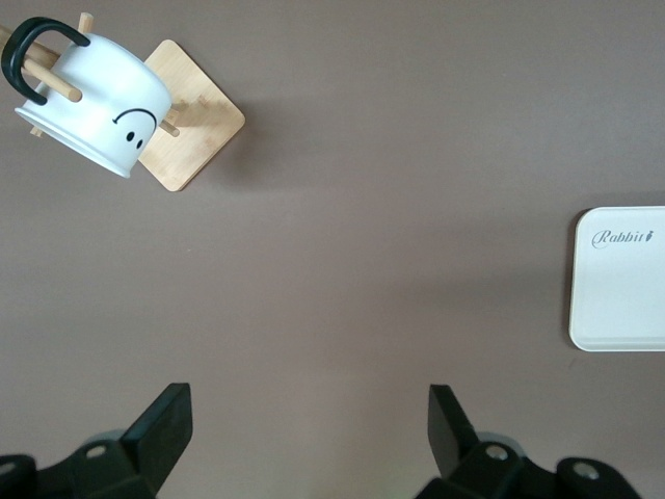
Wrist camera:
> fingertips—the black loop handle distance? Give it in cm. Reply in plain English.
The gap between the jaw tips and the black loop handle is about 32.9 cm.
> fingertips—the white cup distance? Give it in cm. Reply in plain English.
The gap between the jaw tips and the white cup is about 29.5 cm.
